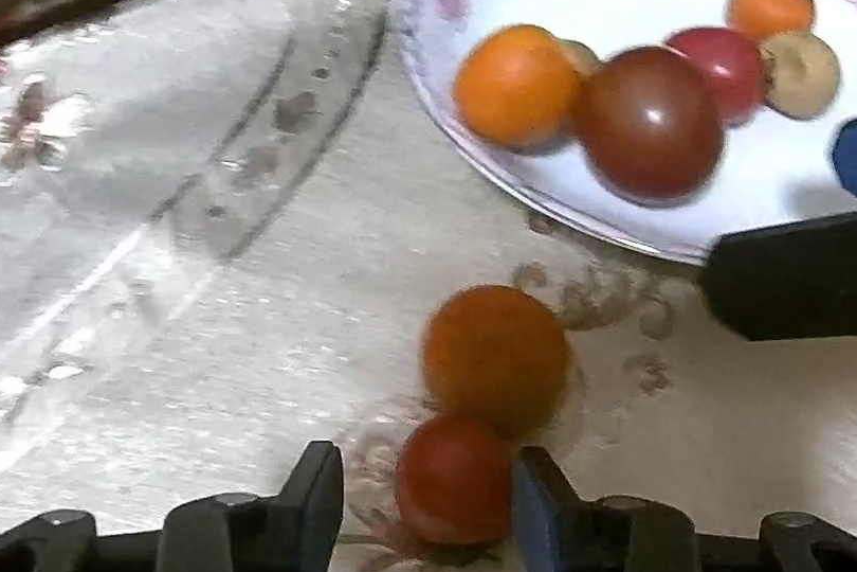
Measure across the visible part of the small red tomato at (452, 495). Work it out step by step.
Actual size: about 2.7 cm
Endpoints: (449, 546), (458, 416)
Size in the image = sqrt((458 - 449)^2 + (546 - 416)^2) = 130 px
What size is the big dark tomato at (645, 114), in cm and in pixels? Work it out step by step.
Actual size: about 4.1 cm
Endpoints: (614, 56), (689, 197)
Size in the image = sqrt((689 - 614)^2 + (197 - 56)^2) = 160 px
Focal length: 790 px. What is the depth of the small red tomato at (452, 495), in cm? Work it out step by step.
Depth = focal length * actual size / size in the image = 790 * 2.7 / 130 = 16.4 cm
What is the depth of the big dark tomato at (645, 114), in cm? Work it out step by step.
Depth = focal length * actual size / size in the image = 790 * 4.1 / 160 = 20.2 cm
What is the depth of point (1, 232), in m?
0.230
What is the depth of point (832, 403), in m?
0.188
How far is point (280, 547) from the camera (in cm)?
10.3
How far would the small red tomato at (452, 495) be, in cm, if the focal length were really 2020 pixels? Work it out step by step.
Depth = focal length * actual size / size in the image = 2020 * 2.7 / 130 = 42.0 cm
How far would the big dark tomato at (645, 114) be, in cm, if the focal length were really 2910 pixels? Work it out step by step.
Depth = focal length * actual size / size in the image = 2910 * 4.1 / 160 = 74.6 cm
